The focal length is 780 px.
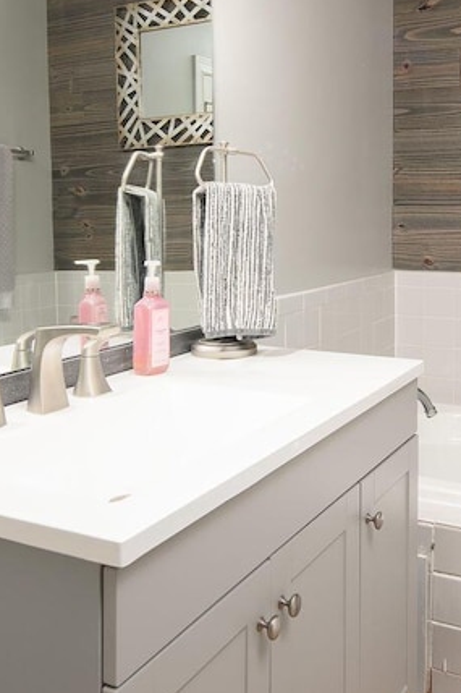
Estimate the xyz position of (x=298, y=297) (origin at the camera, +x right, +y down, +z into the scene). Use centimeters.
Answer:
(20, -15, 227)

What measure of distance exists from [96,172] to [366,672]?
1074 millimetres

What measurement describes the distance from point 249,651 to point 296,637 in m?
0.15

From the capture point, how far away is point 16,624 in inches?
36.9

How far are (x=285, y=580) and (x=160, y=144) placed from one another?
0.96 m

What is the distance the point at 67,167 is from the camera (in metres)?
1.50

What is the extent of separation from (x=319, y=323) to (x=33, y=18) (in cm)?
131

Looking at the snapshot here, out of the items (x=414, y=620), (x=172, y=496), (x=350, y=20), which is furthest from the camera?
(x=350, y=20)

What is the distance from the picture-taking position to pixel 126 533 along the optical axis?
0.84 meters

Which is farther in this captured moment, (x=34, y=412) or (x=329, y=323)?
(x=329, y=323)

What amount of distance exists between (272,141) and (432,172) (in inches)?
39.7

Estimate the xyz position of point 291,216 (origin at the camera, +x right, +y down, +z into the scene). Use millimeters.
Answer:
(179, -380, 2217)

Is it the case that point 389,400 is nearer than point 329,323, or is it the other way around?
point 389,400

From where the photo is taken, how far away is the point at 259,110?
2.01 m

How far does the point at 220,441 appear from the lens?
1.32 m

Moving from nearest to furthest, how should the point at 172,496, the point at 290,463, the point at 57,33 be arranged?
the point at 172,496
the point at 290,463
the point at 57,33

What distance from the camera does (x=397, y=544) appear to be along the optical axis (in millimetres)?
1614

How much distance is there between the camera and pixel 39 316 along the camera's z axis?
147 centimetres

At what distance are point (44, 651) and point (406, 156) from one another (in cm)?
239

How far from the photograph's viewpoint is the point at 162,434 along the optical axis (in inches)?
54.0

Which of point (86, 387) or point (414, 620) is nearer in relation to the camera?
point (86, 387)

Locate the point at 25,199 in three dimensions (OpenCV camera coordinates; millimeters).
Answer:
(-365, -269, 1426)

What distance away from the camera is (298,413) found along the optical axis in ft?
4.20
